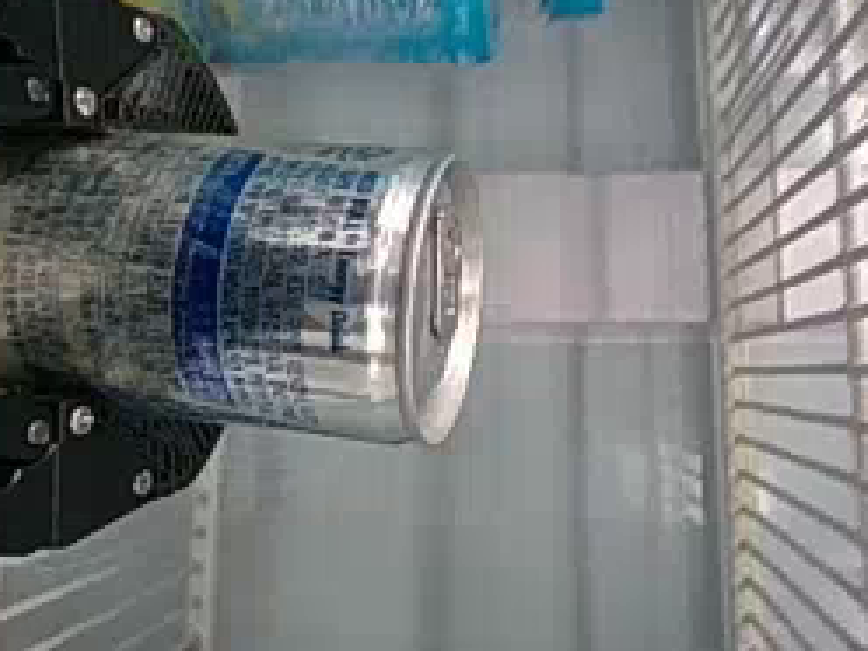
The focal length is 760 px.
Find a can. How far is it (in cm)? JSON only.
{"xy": [194, 271], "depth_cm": 12.2}
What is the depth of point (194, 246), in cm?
12.3
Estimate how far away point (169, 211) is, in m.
0.126
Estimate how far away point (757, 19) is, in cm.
35.0
